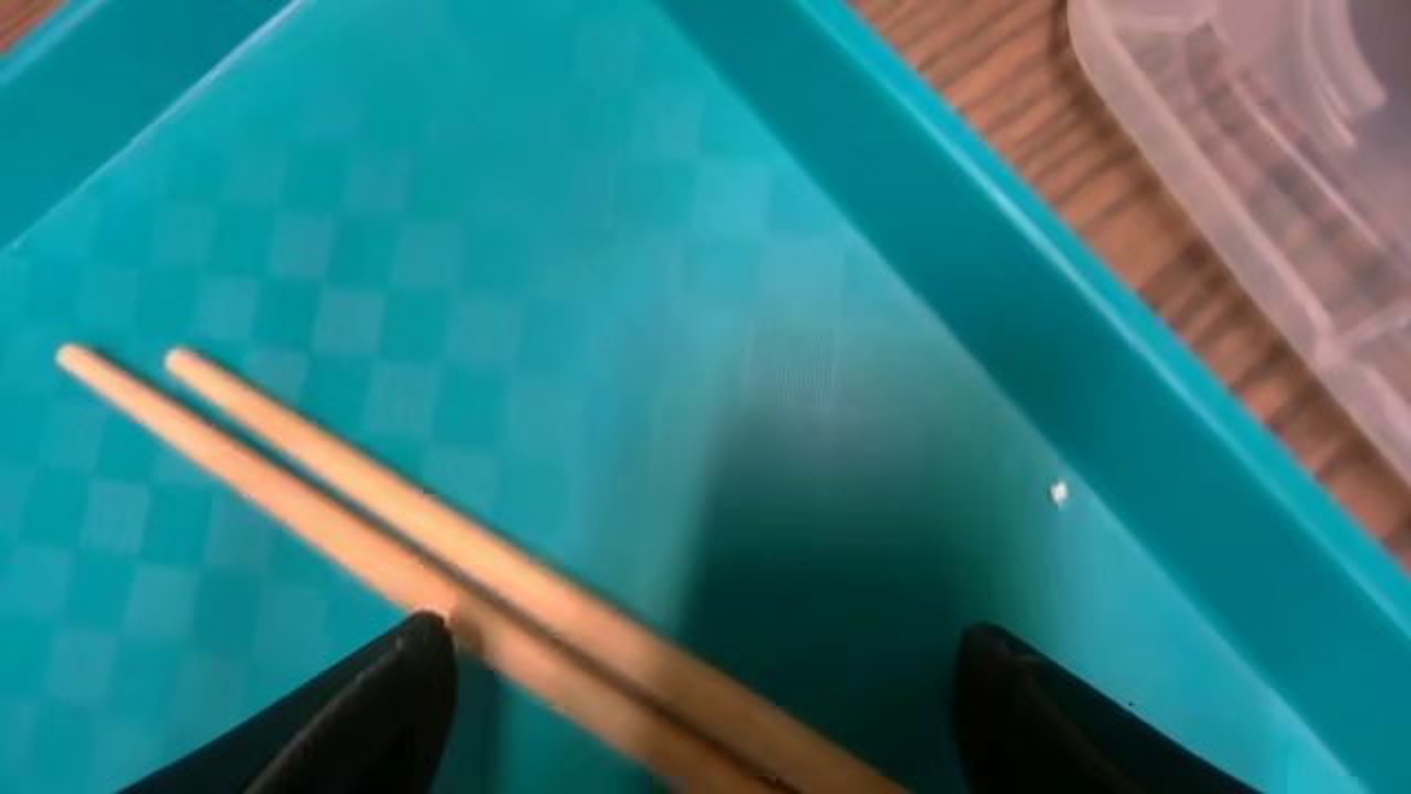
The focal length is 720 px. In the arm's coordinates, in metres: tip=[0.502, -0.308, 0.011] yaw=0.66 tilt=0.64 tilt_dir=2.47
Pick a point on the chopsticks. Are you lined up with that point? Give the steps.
Chopsticks: pixel (419, 541)
Where the gripper would land, going straight down: (711, 641)
Gap right in the picture: about -0.045 m
Gap up in the picture: about 0.014 m
Picture right, in the arm's axes = (cos(yaw), sin(yaw)) = (cos(0.66), sin(0.66)) = (0.790, 0.613)
Picture up, in the arm's axes = (-sin(yaw), cos(yaw)) = (-0.613, 0.790)
Move = gap right * picture right + gap up * picture up = -0.045 * (0.790, 0.613) + 0.014 * (-0.613, 0.790) = (-0.044, -0.017) m
Goal = tip + move = (0.502, -0.308) + (-0.044, -0.017) = (0.458, -0.325) m
Distance to move = sqrt((-0.044)^2 + (-0.017)^2) = 0.047 m
Lined up (within 0.02 m)? 0.047 >= 0.02, so no
